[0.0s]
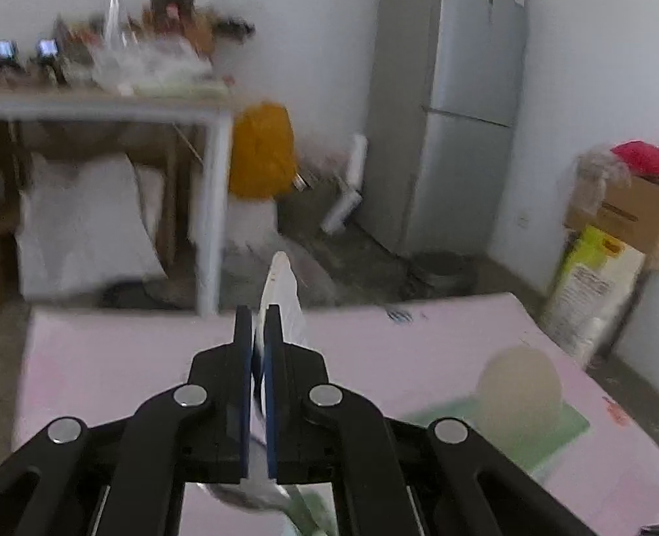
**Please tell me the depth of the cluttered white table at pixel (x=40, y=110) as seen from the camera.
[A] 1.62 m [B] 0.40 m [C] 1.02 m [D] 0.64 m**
[D] 0.64 m

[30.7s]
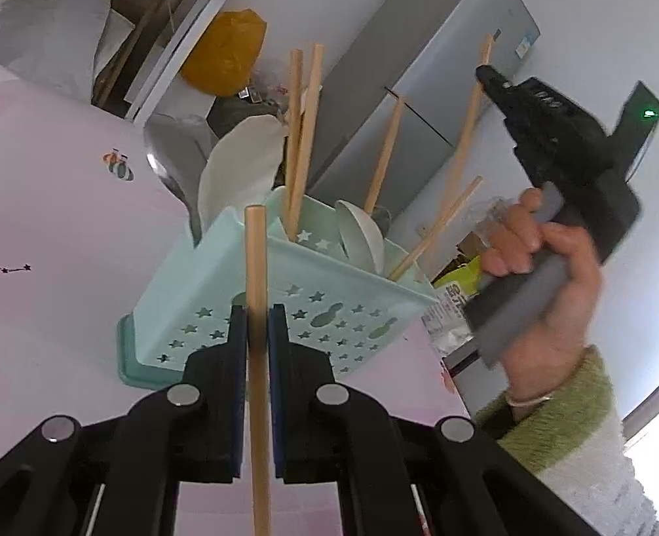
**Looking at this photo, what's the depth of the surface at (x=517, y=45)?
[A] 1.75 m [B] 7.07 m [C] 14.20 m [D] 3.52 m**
[A] 1.75 m

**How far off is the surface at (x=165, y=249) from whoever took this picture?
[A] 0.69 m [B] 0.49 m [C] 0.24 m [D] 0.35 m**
[D] 0.35 m

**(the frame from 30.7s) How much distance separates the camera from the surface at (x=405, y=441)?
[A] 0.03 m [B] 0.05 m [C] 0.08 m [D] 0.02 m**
[C] 0.08 m

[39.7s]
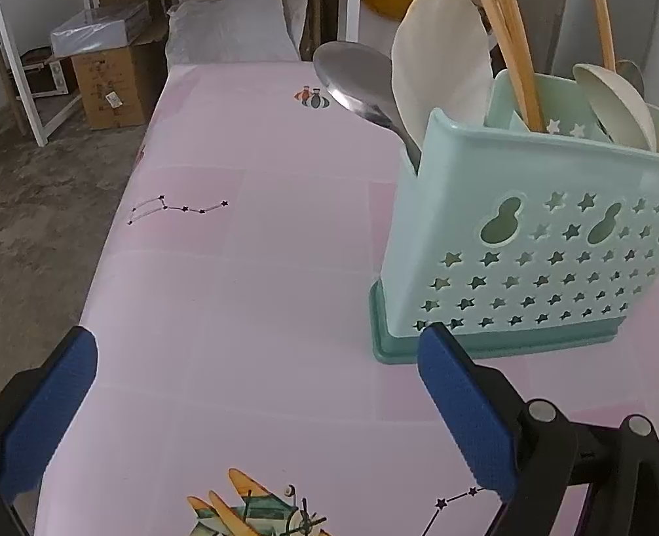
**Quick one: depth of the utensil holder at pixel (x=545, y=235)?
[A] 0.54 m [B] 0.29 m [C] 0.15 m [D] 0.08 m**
[C] 0.15 m

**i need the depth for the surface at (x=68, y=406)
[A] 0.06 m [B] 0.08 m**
[B] 0.08 m

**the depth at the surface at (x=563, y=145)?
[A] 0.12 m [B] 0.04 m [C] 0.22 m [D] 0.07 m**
[A] 0.12 m

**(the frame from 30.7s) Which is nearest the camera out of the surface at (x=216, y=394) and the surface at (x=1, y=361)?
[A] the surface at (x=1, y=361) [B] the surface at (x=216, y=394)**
[B] the surface at (x=216, y=394)

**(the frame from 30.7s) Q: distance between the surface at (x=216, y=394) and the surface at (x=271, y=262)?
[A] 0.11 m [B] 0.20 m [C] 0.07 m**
[A] 0.11 m

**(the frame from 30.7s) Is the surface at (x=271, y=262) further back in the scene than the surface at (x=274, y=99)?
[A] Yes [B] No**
[B] No

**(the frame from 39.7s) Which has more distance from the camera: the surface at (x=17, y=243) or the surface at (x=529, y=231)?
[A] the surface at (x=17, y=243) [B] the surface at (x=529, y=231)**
[A] the surface at (x=17, y=243)

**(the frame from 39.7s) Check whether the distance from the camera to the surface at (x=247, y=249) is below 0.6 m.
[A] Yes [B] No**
[A] Yes

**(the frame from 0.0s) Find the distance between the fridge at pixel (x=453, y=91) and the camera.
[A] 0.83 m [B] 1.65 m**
[B] 1.65 m

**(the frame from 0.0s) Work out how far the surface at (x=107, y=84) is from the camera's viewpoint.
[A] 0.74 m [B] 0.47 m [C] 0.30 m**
[A] 0.74 m

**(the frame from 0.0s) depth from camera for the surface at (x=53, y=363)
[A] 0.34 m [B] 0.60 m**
[A] 0.34 m

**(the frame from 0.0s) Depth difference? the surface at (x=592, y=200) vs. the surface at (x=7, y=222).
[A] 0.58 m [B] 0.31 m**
[B] 0.31 m

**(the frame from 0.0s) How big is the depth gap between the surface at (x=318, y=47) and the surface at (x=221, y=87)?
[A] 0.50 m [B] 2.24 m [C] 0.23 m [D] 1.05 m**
[D] 1.05 m

